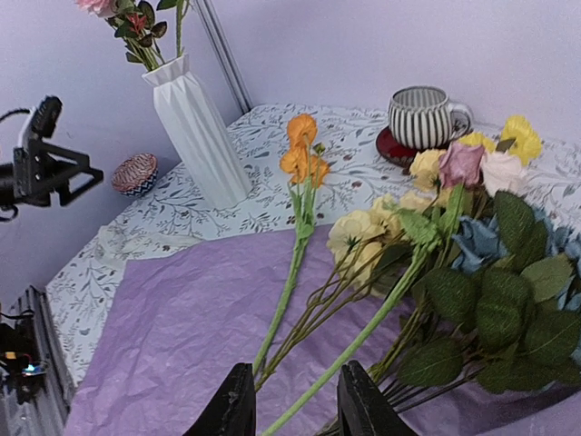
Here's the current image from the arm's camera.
Does a tool sliding straight from the stem located at (422,252) to the orange flower located at (301,127) move toward the image's right edge?

no

Compared with the stem located at (422,252), does the white vase located at (188,113) need the focus ring turned more toward minimum focus?

no

From the camera's view, if a tape measure were pulled out from the gripper to reach the white vase located at (188,113), which way would it extend, left or right?

left

If you traced a finger across the picture starting from its right side, would it hit the stem located at (422,252) after the white vase located at (188,113)?

no

